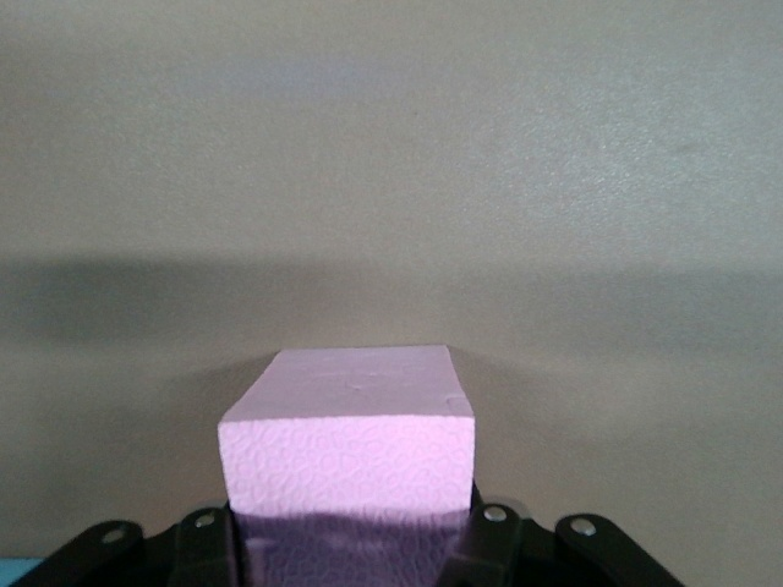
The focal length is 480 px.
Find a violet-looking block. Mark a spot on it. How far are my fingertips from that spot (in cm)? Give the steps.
Where the fingertips would meet: pixel (363, 467), depth ≈ 16.4 cm
Violet-looking block: pixel (346, 446), depth ≈ 10.9 cm
Forward = object depth - fingertip depth = 10.9 - 16.4 = -5.5 cm
Right of the fingertips ≈ 0.0 cm
Down from the fingertips ≈ -2.5 cm
Distance = √(forward² + right² + down²) = √((-5.5)² + 0.0² + (-2.5)²) = 6.0 cm
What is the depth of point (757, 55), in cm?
15.8
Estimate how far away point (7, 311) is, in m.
0.169
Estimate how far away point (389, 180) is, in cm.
16.3
